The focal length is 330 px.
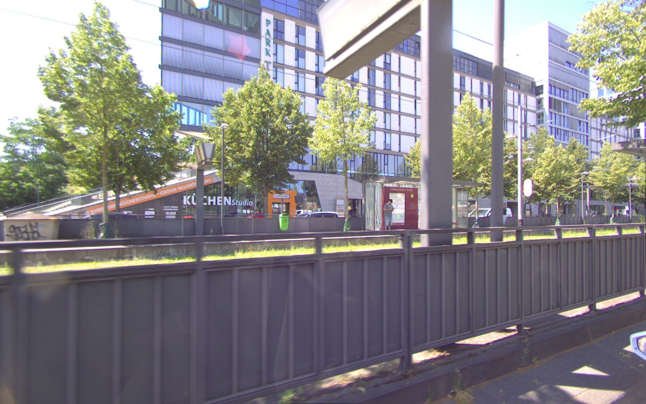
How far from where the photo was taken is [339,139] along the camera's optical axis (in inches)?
639

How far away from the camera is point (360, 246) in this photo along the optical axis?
12166mm

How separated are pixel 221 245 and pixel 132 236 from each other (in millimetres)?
3980

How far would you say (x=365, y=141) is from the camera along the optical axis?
52.6ft

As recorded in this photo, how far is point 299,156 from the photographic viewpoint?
92.9 feet

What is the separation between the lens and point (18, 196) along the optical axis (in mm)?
50891

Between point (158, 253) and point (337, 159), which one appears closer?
point (158, 253)

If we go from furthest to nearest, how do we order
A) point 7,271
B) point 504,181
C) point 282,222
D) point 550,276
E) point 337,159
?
point 504,181
point 337,159
point 282,222
point 7,271
point 550,276

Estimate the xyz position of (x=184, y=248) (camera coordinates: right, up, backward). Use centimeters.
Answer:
(-439, -133, -1035)

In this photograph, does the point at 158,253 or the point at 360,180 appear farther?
the point at 360,180

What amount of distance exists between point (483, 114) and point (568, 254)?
72.1 inches

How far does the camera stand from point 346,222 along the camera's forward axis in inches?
673

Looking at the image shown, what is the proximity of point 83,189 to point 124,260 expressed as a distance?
1286 inches

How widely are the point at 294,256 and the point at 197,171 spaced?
33304 millimetres

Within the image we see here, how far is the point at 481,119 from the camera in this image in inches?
118

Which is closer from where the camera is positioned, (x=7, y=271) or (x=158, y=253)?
(x=7, y=271)

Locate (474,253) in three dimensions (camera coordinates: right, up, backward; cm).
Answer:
(125, -40, -278)

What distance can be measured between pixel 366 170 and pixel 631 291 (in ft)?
145

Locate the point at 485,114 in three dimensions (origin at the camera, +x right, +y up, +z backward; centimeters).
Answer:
(141, 76, -292)

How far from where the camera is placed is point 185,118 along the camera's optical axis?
12.8 metres

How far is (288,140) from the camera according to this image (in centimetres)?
2524

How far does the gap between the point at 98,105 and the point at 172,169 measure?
13013 millimetres

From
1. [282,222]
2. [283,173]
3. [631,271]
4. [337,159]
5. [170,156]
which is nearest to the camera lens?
[631,271]
